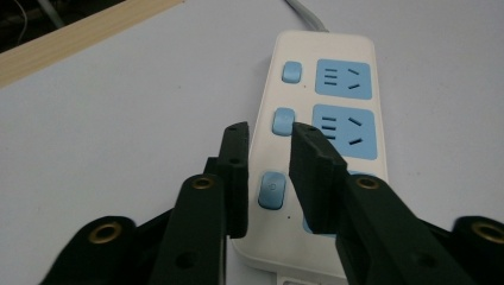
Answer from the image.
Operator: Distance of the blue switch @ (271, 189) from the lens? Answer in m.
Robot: 0.124 m
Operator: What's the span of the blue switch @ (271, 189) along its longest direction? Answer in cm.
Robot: 1.8 cm
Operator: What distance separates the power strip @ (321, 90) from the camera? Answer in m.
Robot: 0.161 m
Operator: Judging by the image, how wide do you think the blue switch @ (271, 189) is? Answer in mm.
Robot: 11 mm
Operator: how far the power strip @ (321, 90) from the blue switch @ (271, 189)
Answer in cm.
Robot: 7.4 cm
